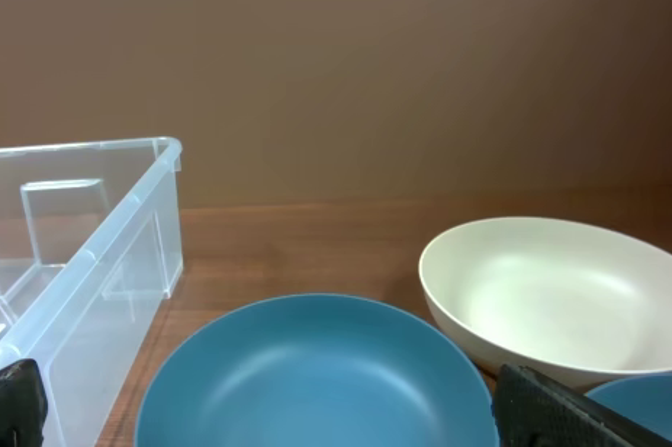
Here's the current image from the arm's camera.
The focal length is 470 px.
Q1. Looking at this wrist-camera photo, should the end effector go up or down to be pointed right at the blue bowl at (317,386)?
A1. down

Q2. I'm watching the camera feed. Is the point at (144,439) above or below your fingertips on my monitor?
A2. below

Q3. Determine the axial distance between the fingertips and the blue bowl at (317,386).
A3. 18.3 cm

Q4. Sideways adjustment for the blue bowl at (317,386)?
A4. right: 2.4 cm

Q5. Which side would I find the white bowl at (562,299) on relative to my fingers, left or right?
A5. right

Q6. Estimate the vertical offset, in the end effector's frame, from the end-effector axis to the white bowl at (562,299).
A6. down: 16.6 cm

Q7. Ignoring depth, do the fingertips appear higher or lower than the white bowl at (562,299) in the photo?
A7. lower

